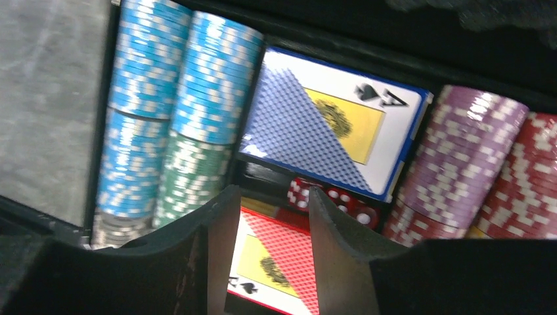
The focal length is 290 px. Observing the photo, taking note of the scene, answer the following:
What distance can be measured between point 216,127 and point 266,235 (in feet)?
0.246

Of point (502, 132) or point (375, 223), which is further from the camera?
point (375, 223)

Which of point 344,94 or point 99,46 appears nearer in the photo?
point 344,94

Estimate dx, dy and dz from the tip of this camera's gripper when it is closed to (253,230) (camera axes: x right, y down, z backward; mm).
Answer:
(-13, 29, -34)

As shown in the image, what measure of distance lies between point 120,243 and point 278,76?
15.4 centimetres

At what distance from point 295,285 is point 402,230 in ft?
0.254

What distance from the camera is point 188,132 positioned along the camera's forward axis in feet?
0.534

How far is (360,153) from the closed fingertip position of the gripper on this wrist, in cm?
5.4

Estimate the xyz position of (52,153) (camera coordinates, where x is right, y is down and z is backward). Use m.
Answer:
(-0.200, -0.003, -0.244)

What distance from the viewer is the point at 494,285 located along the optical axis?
0.030 metres

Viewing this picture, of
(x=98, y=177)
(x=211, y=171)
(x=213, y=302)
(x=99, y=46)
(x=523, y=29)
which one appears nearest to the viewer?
(x=213, y=302)

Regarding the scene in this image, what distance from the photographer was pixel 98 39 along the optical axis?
0.703 feet

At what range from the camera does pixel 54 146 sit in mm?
242

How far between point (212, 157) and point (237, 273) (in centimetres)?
8.2

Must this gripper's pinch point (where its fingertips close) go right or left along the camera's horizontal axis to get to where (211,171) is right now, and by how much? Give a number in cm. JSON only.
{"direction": "left", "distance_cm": 3.8}

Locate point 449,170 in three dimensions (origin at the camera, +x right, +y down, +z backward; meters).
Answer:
(0.083, 0.007, -0.142)

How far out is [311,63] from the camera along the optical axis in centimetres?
15.6

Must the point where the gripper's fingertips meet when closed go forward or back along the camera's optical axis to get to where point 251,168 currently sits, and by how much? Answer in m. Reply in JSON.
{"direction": "forward", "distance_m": 0.037}

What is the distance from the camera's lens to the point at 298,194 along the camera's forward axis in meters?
0.178

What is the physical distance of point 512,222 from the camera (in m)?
0.143

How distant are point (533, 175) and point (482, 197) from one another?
0.080 ft

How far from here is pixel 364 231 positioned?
0.087m

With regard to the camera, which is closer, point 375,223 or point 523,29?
point 523,29

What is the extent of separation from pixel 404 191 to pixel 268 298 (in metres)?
0.114

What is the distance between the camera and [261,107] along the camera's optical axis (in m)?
0.166

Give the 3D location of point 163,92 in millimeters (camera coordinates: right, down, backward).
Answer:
(-72, -38, -170)

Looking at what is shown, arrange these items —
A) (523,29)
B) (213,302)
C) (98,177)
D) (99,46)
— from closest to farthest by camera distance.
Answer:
1. (213,302)
2. (523,29)
3. (98,177)
4. (99,46)
